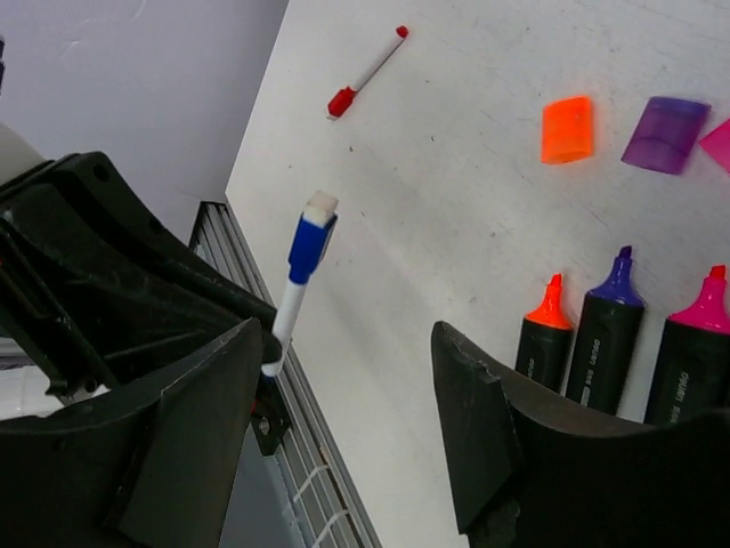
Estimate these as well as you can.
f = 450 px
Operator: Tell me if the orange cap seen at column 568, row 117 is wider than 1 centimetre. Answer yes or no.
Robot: yes
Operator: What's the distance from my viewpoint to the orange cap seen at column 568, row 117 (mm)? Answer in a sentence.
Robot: Along the camera's viewing axis, the orange cap seen at column 568, row 117 is 236 millimetres out.
